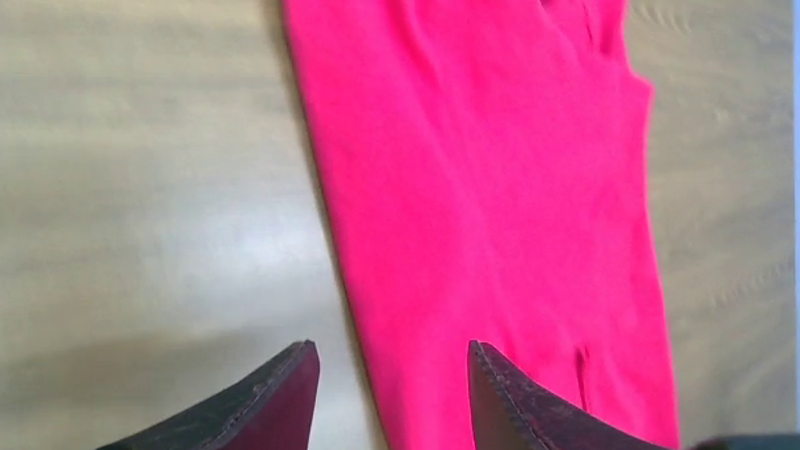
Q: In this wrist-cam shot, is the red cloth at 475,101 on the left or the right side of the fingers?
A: right
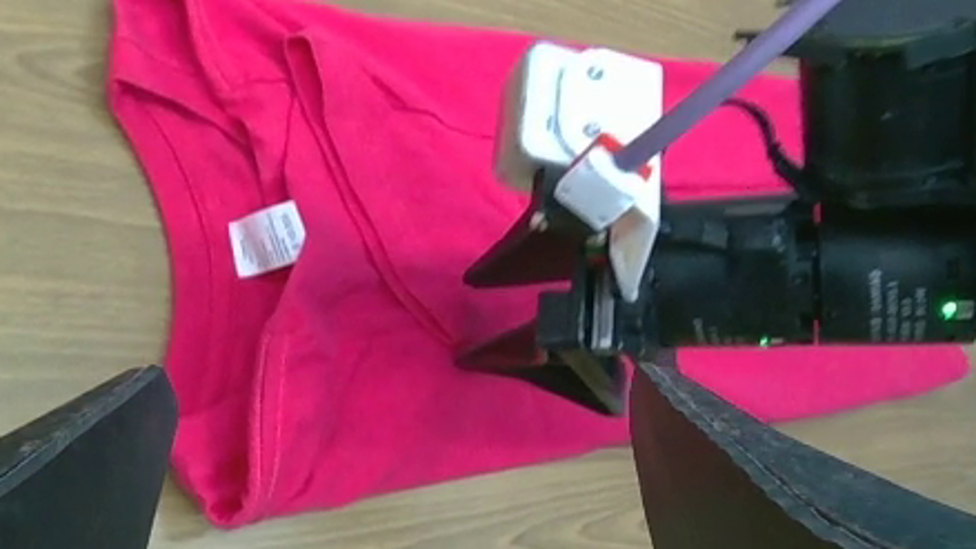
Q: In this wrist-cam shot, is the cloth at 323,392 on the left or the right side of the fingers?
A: left
